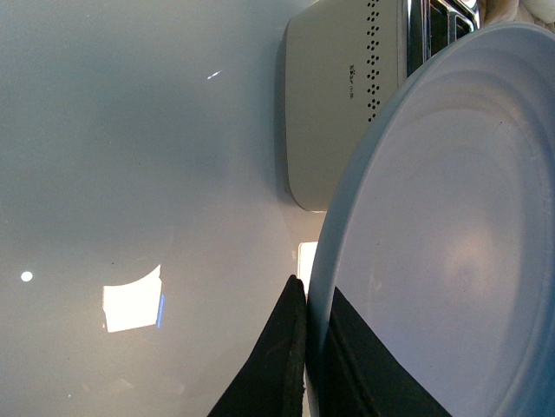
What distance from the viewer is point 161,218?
341 mm

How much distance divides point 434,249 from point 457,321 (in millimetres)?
39

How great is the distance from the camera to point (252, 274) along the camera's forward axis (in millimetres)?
406

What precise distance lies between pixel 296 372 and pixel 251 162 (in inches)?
13.98

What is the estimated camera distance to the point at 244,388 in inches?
2.42

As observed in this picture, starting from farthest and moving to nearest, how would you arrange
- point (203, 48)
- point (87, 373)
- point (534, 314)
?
point (203, 48)
point (87, 373)
point (534, 314)

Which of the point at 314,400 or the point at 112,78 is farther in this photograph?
the point at 112,78

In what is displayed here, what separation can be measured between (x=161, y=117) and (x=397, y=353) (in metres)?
0.304

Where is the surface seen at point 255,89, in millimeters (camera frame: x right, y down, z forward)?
(-26, -147, 413)

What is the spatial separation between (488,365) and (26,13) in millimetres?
400

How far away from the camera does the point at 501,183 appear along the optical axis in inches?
6.44

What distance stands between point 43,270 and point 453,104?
308 millimetres

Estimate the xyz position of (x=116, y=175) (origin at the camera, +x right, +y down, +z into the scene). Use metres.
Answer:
(-0.147, -0.035, 0.316)

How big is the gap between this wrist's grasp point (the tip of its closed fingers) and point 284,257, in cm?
33.6

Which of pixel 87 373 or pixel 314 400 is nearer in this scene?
pixel 314 400

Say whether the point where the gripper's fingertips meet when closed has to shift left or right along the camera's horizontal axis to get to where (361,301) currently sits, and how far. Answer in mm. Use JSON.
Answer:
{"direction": "right", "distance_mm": 20}

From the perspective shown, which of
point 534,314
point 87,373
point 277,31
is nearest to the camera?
point 534,314

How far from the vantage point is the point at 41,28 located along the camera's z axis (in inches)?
11.07

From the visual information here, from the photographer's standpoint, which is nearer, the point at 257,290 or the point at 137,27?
the point at 137,27

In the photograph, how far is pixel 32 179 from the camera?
275 millimetres

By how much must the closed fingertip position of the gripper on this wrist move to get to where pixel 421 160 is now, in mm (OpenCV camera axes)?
(46, -41, 29)

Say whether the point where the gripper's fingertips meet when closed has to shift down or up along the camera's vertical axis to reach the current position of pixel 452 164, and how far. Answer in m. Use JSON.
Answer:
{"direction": "up", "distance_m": 0.041}

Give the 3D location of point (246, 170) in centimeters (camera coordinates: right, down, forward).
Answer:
(-3.5, -4.9, 40.3)

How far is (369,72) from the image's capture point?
313 millimetres

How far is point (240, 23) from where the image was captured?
1.321 ft

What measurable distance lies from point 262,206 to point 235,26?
21.1 cm

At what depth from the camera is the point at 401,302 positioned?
131 mm
